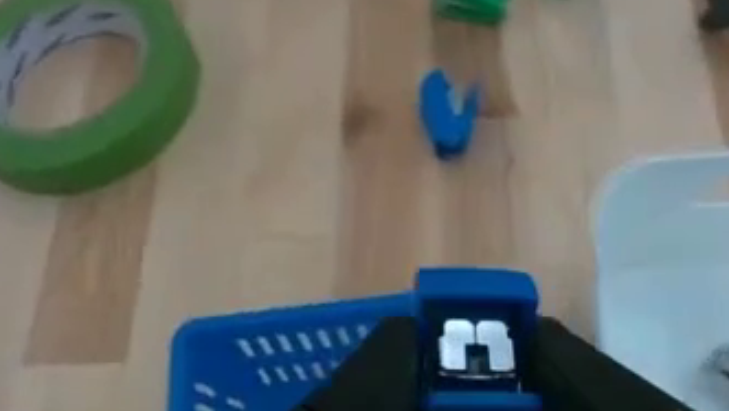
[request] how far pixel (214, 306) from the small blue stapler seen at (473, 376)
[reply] ~22.8 cm.
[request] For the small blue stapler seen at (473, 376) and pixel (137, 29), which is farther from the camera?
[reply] Pixel (137, 29).
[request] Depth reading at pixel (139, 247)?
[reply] ~32.4 cm.
